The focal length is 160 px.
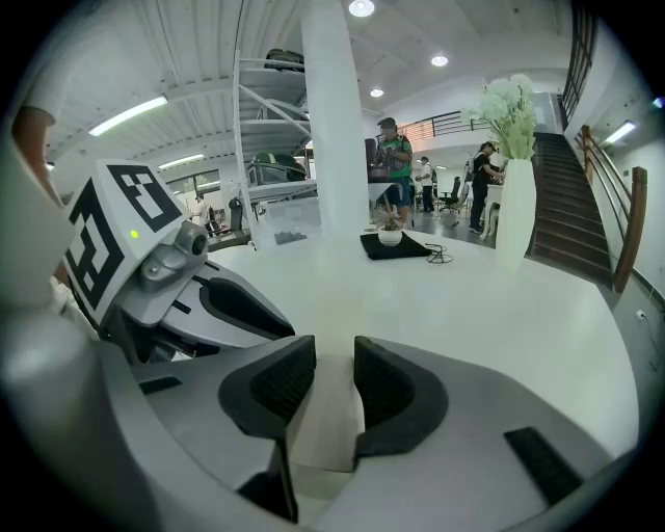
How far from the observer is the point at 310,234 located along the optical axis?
1177 mm

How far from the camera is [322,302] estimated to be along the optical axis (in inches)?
8.53

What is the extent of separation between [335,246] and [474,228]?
3040 mm

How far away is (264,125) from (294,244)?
0.889m

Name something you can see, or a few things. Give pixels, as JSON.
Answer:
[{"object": "case", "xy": [324, 420]}]

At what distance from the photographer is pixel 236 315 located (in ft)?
0.443

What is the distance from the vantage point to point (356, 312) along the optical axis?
19.1 cm

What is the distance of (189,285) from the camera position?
9.6cm

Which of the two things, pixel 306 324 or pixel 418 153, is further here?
pixel 418 153

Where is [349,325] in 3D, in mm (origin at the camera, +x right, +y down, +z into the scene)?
(17, 73, 171)

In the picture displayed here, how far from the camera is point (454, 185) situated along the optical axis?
3.940 metres

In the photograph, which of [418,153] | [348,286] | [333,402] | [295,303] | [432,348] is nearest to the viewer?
[333,402]

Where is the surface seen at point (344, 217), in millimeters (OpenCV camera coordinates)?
(59, -263, 927)

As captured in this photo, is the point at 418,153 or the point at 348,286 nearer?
the point at 348,286

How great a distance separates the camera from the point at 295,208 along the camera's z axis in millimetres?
1049

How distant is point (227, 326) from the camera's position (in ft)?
0.308

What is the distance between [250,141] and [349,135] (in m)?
0.803

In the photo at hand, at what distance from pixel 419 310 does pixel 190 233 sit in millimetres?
246
